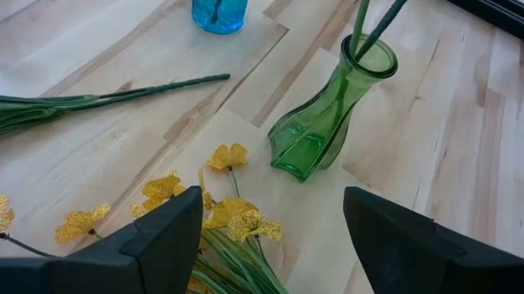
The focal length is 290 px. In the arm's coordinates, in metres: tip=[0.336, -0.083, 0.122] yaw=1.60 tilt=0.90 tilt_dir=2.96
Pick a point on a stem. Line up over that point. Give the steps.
Stem: at (33, 250)
Spot straight below the gripper: (226, 248)
Gap right in the image ~ -0.129 m
Gap up in the image ~ -0.002 m
Image right, in the arm's axes = (cos(yaw), sin(yaw)) = (cos(1.60), sin(1.60)) = (-0.029, 1.000)
Image up, in the arm's axes = (-sin(yaw), cos(yaw)) = (-1.000, -0.029)
Move = gap right * image right + gap up * image up = -0.129 * (-0.029, 1.000) + (-0.002) * (-1.000, -0.029) = (0.006, -0.129) m
New position = tip + move = (0.336, -0.083) + (0.006, -0.129) = (0.342, -0.212) m
Distance to move = sqrt(0.006**2 + (-0.129)**2) = 0.129 m
Lined up before the move (within 0.02 m)? 0.129 >= 0.02, so no
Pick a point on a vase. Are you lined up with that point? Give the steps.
Vase: at (308, 132)
Spot straight below the gripper: (226, 248)
Gap right in the image ~ 0.055 m
Gap up in the image ~ 0.083 m
Image right, in the arm's axes = (cos(yaw), sin(yaw)) = (cos(1.60), sin(1.60)) = (-0.029, 1.000)
Image up, in the arm's axes = (-sin(yaw), cos(yaw)) = (-1.000, -0.029)
Move = gap right * image right + gap up * image up = 0.055 * (-0.029, 1.000) + 0.083 * (-1.000, -0.029) = (-0.085, 0.053) m
New position = tip + move = (0.336, -0.083) + (-0.085, 0.053) = (0.251, -0.030) m
Distance to move = sqrt((-0.085)**2 + 0.053**2) = 0.100 m
Lined up (within 0.02 m)? 0.100 >= 0.02, so no
